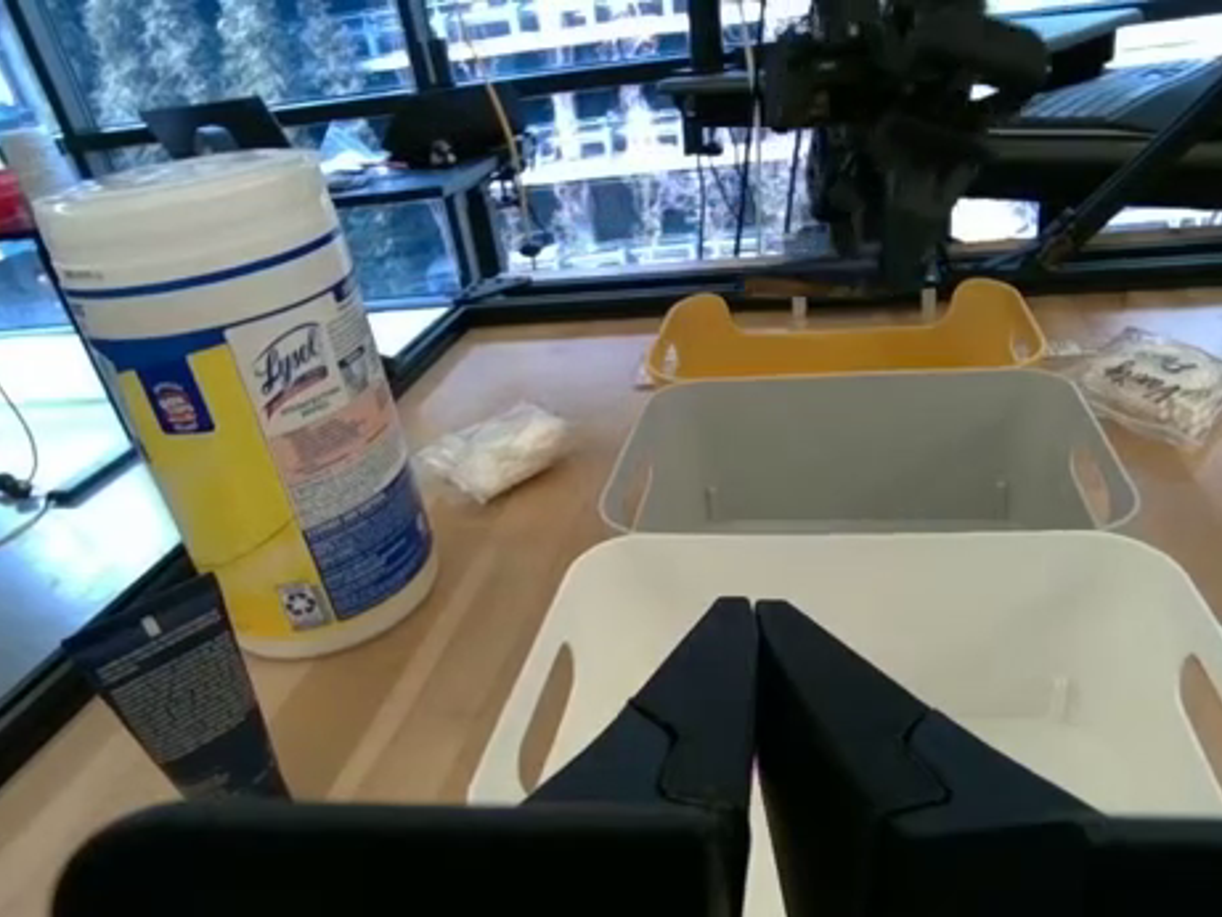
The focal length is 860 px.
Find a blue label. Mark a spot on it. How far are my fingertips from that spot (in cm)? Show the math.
Where the fingertips would meet: at (747, 635), depth ≈ 11.0 cm
Blue label: at (369, 544), depth ≈ 39.4 cm
Forward = object depth - fingertip depth = 39.4 - 11.0 = 28.4 cm
Right of the fingertips ≈ -14.7 cm
Down from the fingertips ≈ 0.8 cm
Straight-line distance = √(forward² + right² + down²) = √(28.4² + (-14.7)² + 0.8²) = 32.0 cm
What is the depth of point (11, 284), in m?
3.376
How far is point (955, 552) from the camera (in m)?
0.280
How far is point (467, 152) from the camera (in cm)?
227.5
